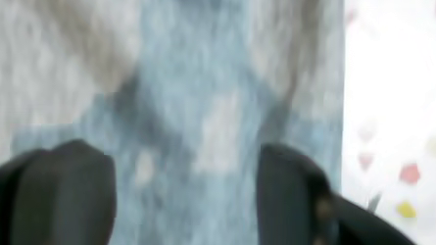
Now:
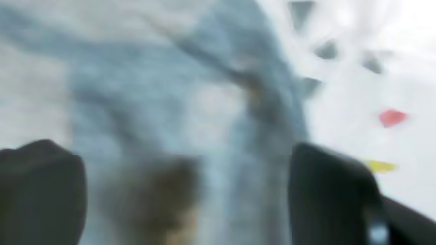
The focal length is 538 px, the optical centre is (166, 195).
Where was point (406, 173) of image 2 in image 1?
[402, 2]
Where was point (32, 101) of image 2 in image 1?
out of view
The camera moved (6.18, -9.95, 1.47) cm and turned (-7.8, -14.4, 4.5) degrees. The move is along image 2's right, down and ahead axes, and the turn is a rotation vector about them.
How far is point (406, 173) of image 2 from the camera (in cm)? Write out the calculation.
Match in image 1: (402, 2)
Lens distortion: small
Corrected for the turn = (402, 2) rotated by (7.8, 14.4, -4.5) degrees = (589, -156)
Disparity in y = -156 - 173 = -329 px
Pixels from centre = -156 - 195 = -351 px
Depth = (focal length · move down - pixels from centre · move ahead) / disparity = (538 · (-9.95) - (-351) · 1.47) / (-329) = (-5353.1 - (-515.97)) / (-329) = -4837.13 / (-329) = 14.7 cm
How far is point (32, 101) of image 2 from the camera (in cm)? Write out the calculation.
Match in image 1: out of view, so can't triangulate
Depth by eye ≈ 14.6 cm
